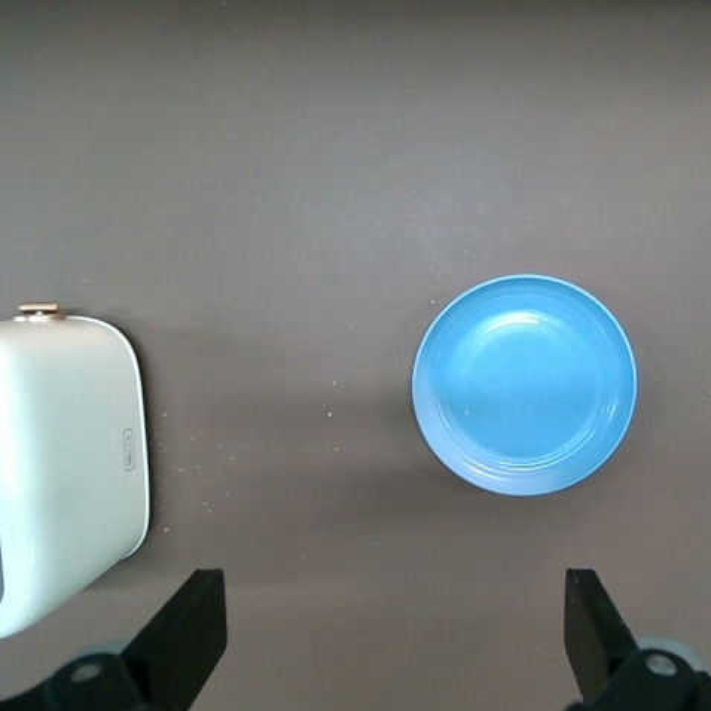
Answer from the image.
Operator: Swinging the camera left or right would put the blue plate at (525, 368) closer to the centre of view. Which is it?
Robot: right
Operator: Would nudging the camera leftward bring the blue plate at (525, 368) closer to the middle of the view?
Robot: no
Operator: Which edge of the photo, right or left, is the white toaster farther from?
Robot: right
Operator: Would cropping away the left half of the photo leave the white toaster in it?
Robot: no
